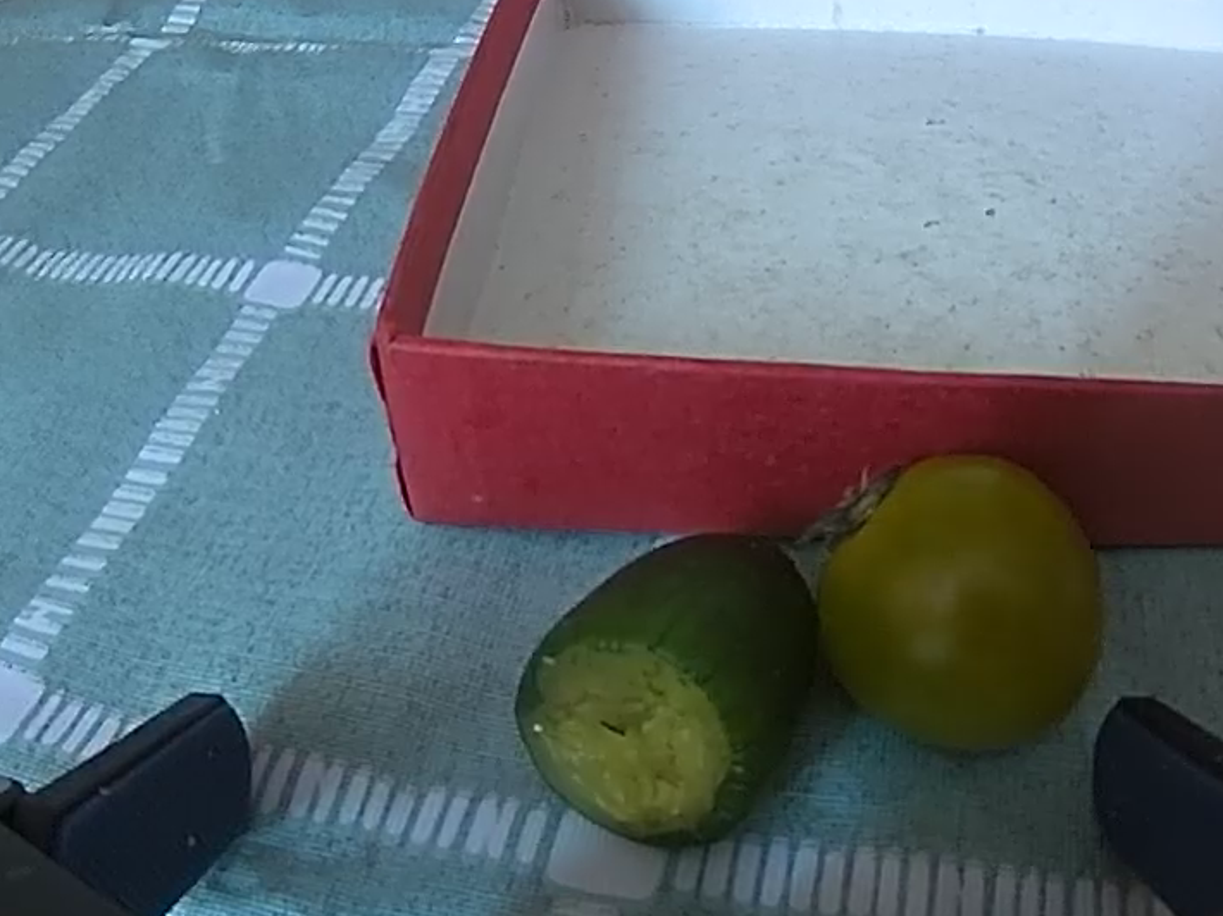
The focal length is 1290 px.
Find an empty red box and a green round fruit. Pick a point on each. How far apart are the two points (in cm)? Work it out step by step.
Empty red box: at (1053, 445), depth ≈ 16.4 cm
Green round fruit: at (960, 603), depth ≈ 14.1 cm
Difference across the image ≈ 2.4 cm
Depth difference = 16.4 - 14.1 = 2.3 cm
Total distance = √(difference across the image² + depth difference²) = √(2.4² + 2.3²) = 3.3 cm
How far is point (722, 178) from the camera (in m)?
0.256
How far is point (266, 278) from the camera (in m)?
0.239
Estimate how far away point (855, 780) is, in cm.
15.2
